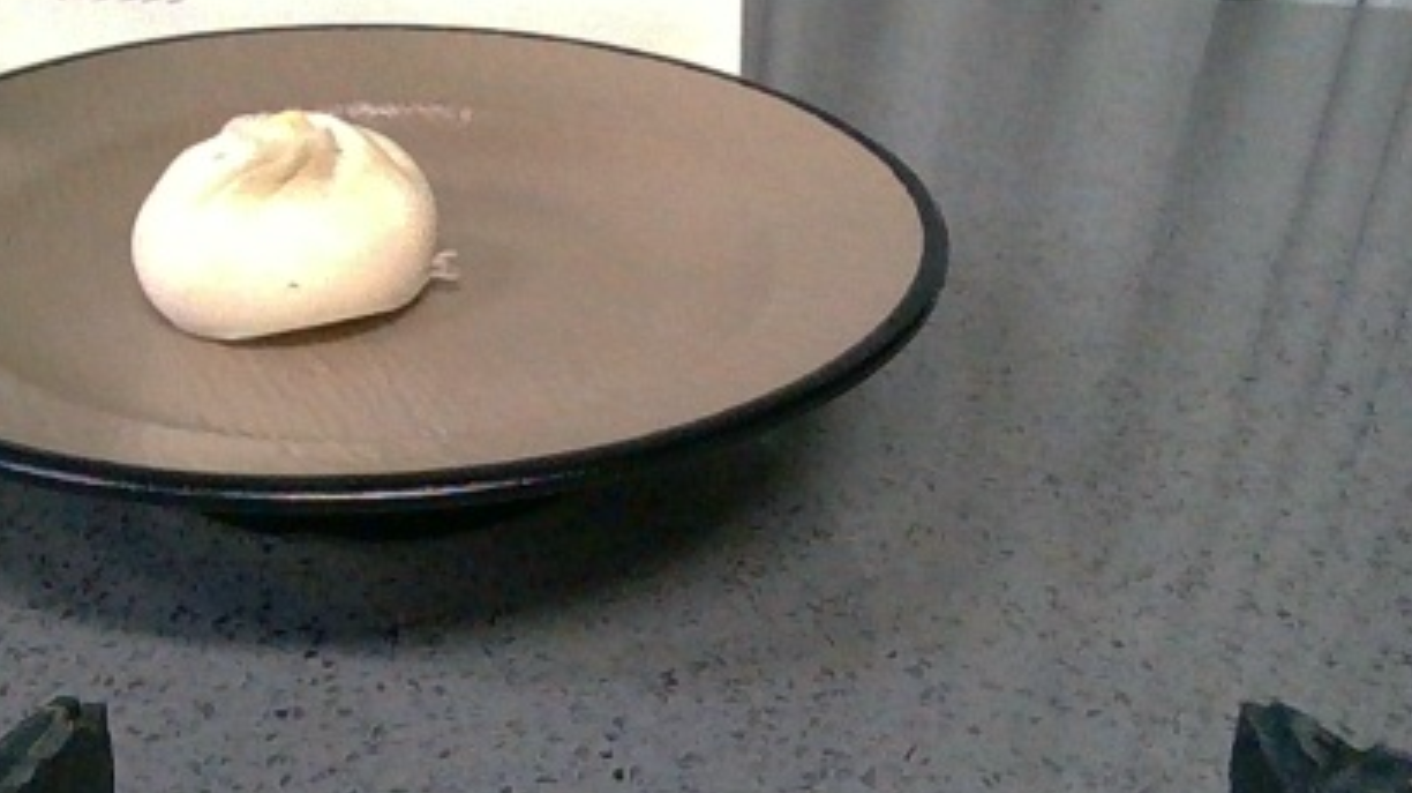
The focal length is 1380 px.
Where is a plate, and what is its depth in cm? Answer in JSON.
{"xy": [877, 278], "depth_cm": 24.5}
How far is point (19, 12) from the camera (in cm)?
58.5
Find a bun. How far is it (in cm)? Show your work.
Position in the image: (282, 223)
Edge pixels: (133, 252), (432, 192)
Size in the image = sqrt((432 - 133)^2 + (252 - 192)^2) = 305 px
Physical size: about 5.8 cm
Distance = focal length * physical size / size in the image = 1380 * 5.8 / 305 = 26.2 cm
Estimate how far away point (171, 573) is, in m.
0.24
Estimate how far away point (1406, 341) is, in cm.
33.5
